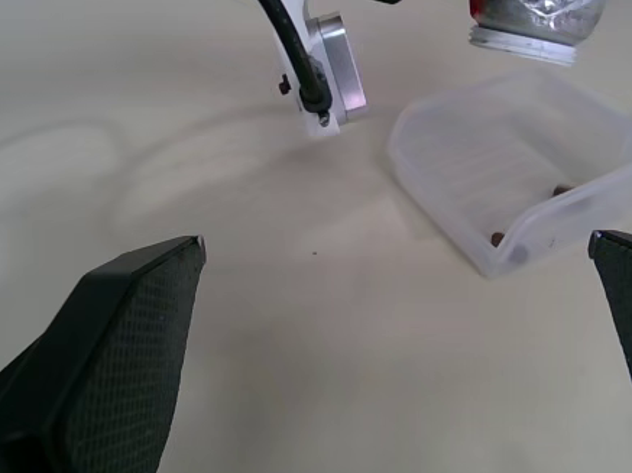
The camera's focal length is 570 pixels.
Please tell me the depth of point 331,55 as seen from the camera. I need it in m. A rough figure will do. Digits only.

0.20

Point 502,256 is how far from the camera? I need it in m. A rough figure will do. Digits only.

0.25

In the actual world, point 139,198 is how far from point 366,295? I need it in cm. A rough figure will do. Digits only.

14

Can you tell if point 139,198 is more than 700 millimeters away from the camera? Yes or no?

no

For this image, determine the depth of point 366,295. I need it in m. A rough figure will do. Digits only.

0.25

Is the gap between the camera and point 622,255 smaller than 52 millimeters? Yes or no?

no

